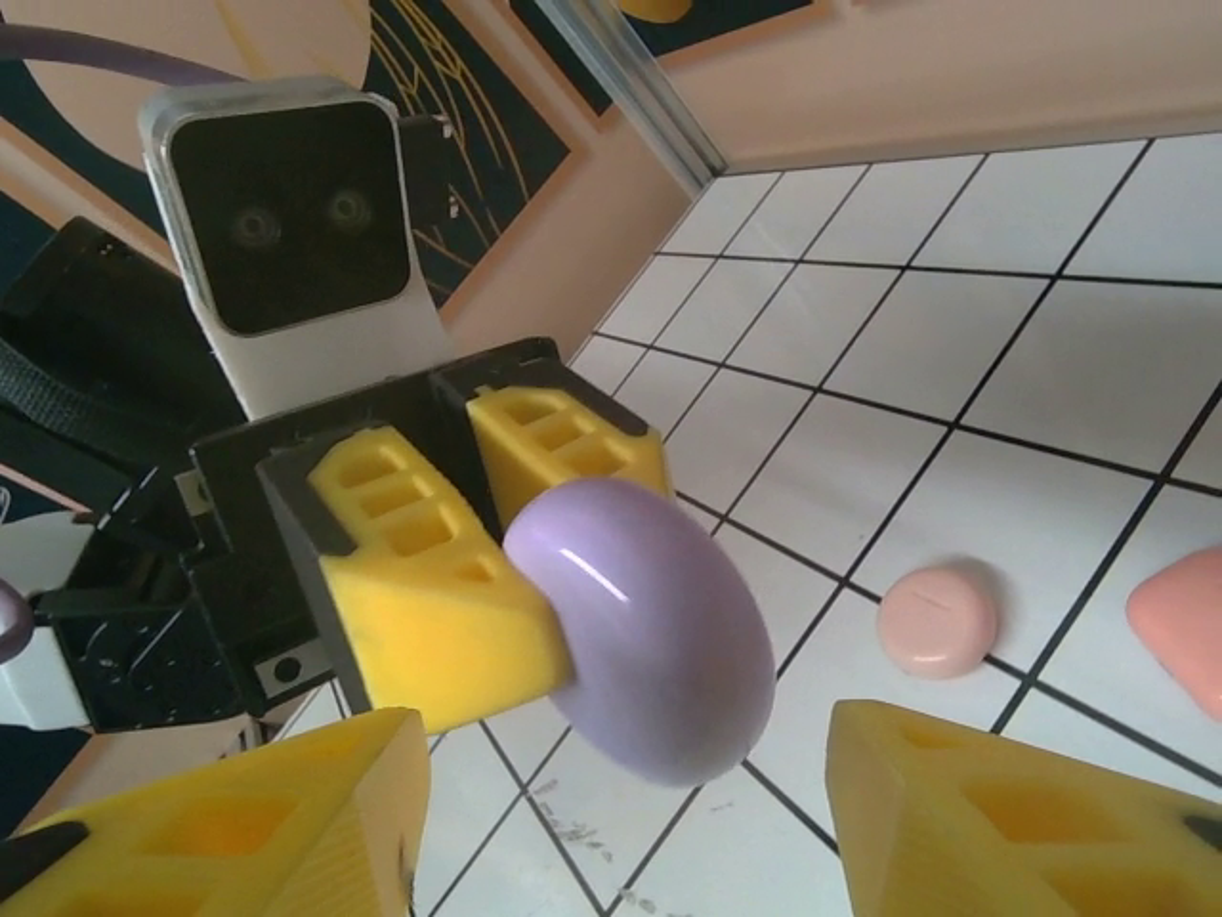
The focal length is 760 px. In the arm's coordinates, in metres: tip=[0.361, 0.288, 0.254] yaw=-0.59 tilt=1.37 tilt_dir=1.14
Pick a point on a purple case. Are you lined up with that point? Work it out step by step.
Purple case: at (642, 621)
Going straight down, the gripper lands at: (695, 789)
Gap right in the image ~ 0.005 m, ignoring height (the point only appears left of the landing spot because of the viewpoint)
Gap up in the image ~ 0.014 m
Image right, in the arm's axes = (cos(yaw), sin(yaw)) = (cos(-0.59), sin(-0.59)) = (0.831, -0.556)
Image up, in the arm's axes = (-sin(yaw), cos(yaw)) = (0.556, 0.831)
Move = gap right * image right + gap up * image up = 0.005 * (0.831, -0.556) + 0.014 * (0.556, 0.831) = (0.012, 0.009) m
New position = tip + move = (0.361, 0.288) + (0.012, 0.009) = (0.373, 0.297) m
Distance to move = sqrt(0.012**2 + 0.009**2) = 0.015 m
Lined up (within 0.02 m)? 0.015 < 0.02, so yes
